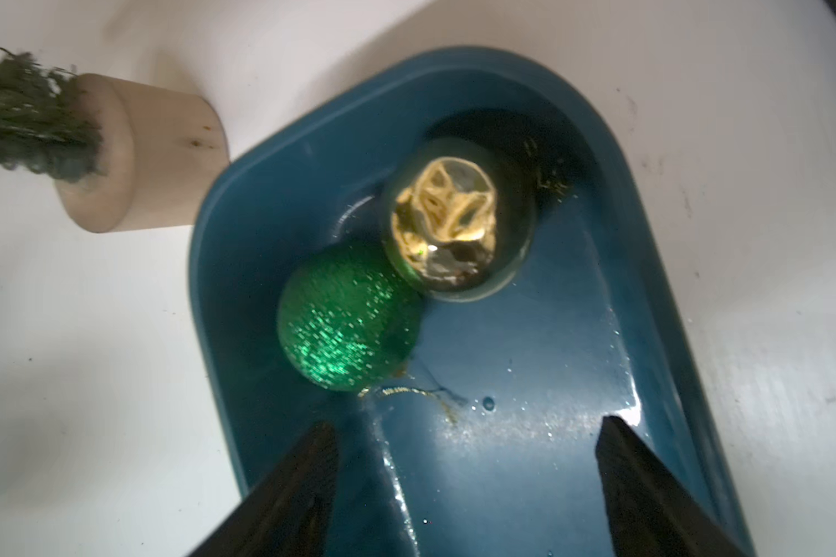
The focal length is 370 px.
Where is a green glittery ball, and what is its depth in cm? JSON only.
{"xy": [348, 309], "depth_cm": 14.7}
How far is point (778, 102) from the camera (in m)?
0.129
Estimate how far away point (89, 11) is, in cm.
25.3
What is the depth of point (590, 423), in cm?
16.0
